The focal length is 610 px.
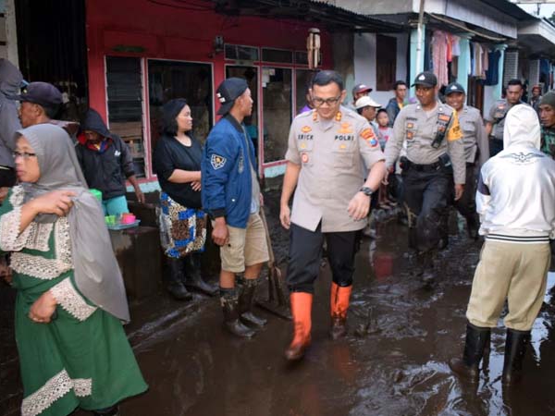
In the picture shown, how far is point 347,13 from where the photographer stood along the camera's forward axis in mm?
10458

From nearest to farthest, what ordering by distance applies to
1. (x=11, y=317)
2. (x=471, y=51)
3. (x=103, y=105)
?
1. (x=11, y=317)
2. (x=103, y=105)
3. (x=471, y=51)

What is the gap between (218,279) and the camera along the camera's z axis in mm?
6572

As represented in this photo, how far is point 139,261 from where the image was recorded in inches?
229

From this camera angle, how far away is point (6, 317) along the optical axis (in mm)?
5454

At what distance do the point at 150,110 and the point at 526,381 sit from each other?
6577mm

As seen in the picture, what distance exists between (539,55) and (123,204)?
27264mm

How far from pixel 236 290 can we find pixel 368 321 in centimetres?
116

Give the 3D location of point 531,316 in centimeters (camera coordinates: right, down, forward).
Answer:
(170, 73, 405)

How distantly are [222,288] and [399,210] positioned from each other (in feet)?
18.1

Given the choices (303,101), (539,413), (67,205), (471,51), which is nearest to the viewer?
(67,205)

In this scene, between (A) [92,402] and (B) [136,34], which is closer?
(A) [92,402]

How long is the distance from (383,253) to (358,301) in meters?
1.95

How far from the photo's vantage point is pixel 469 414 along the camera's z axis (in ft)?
12.3

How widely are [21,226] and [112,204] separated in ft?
10.9

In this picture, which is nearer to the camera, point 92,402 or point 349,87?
point 92,402

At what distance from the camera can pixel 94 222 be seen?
305cm

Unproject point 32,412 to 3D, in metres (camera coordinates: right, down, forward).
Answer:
(-1.19, 1.00, 3.03)

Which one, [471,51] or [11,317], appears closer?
[11,317]

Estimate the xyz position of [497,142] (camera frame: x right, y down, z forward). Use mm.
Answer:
(3311, -983, 9121)

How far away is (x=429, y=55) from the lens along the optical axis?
46.6 ft

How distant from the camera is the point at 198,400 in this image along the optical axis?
13.1 ft

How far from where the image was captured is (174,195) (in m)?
5.72
